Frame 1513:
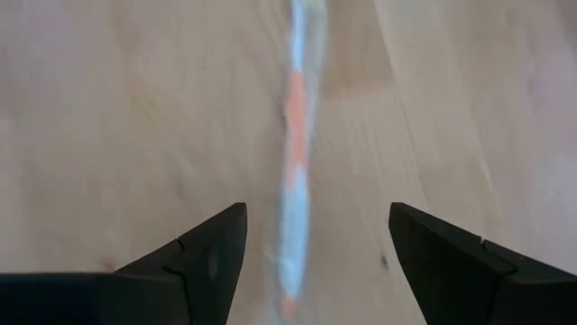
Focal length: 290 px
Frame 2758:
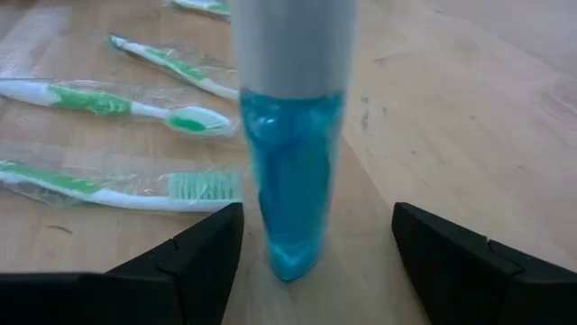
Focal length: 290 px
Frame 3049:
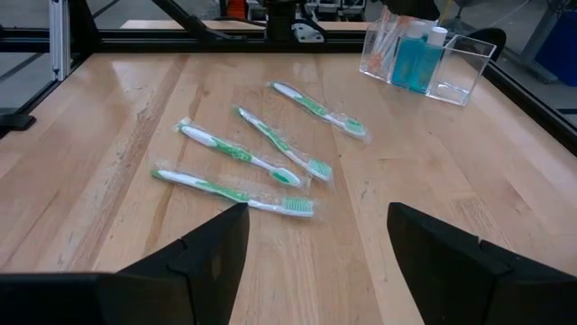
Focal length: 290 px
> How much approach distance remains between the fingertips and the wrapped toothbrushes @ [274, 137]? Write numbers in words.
ten inches
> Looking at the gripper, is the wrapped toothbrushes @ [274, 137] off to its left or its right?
left
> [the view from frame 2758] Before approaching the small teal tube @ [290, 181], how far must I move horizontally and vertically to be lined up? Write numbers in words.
left zero inches, up one inch
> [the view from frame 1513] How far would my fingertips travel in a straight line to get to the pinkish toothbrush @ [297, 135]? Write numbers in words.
two inches
